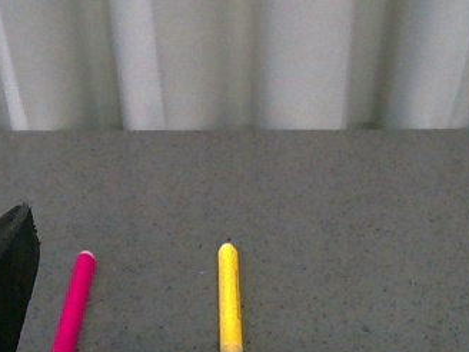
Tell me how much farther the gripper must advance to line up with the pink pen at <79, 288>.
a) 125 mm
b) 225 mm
b)
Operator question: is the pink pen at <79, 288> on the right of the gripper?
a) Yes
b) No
b)
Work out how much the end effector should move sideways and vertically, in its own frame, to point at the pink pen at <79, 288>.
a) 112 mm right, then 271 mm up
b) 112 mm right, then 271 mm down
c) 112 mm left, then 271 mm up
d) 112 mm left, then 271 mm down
d)
